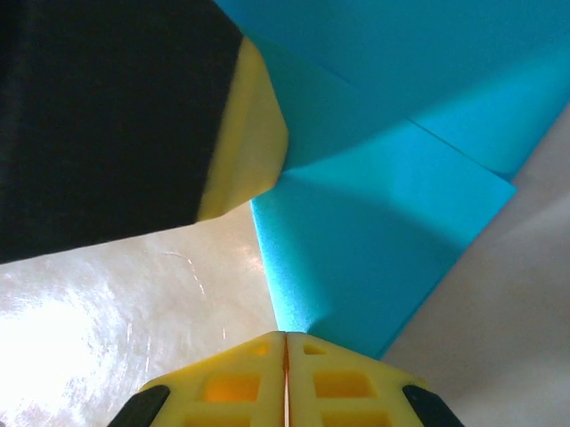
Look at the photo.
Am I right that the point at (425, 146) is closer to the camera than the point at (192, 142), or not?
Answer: No
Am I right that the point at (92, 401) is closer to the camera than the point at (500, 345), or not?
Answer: No
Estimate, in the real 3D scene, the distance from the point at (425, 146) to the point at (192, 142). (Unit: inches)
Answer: Around 2.1 in, point to point.
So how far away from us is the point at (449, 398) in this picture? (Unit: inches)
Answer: The depth is 3.5 in.
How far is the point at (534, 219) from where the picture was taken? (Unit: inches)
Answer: The camera is 3.0 in from the point at (534, 219).
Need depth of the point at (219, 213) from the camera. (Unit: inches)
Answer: Estimated at 2.7 in.
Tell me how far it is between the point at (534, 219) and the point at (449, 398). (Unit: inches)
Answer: I get 1.9 in.
